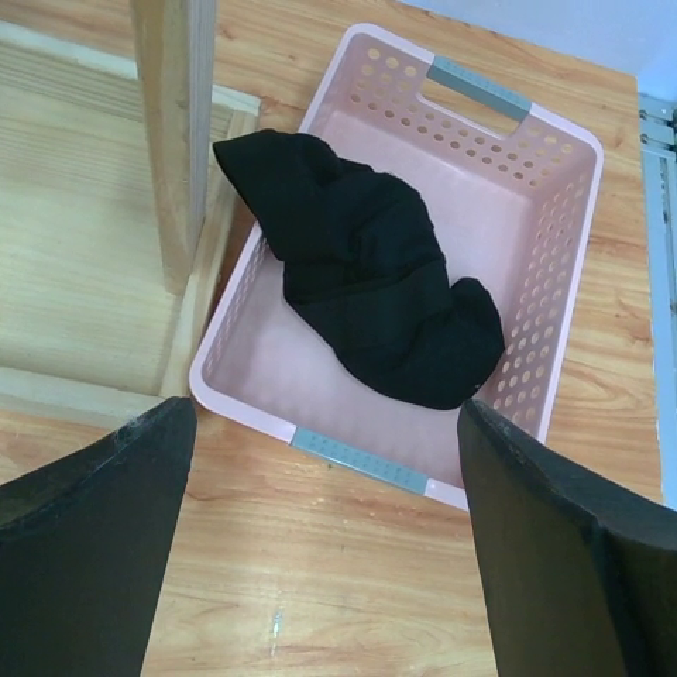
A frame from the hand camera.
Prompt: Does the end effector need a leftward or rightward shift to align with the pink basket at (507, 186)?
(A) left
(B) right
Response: B

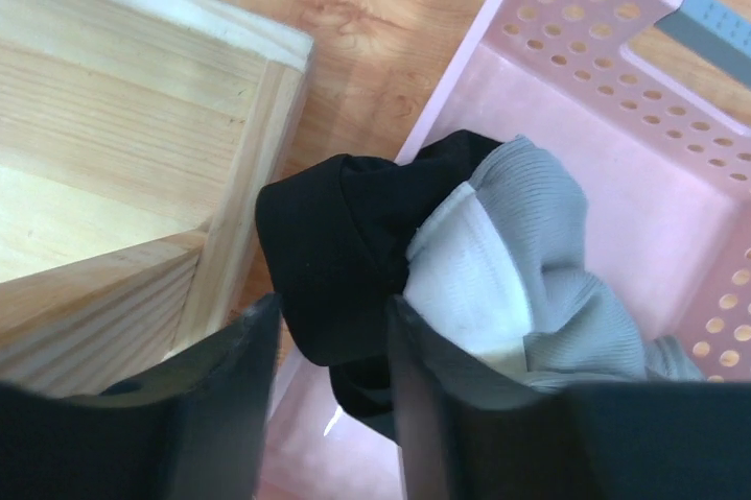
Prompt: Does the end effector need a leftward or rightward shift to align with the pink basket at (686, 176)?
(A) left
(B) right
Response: B

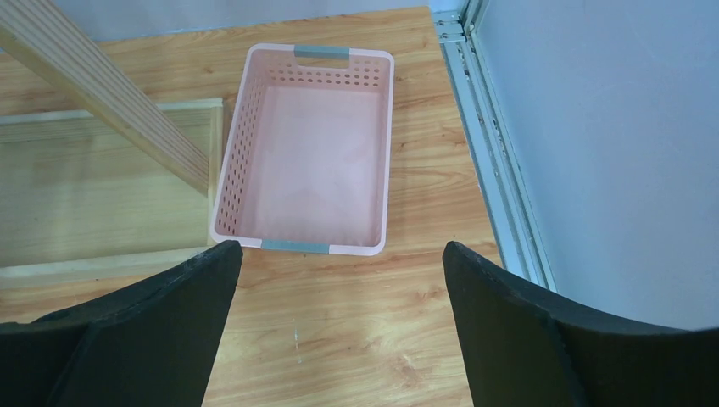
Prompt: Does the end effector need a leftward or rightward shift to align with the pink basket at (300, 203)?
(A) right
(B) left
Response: B

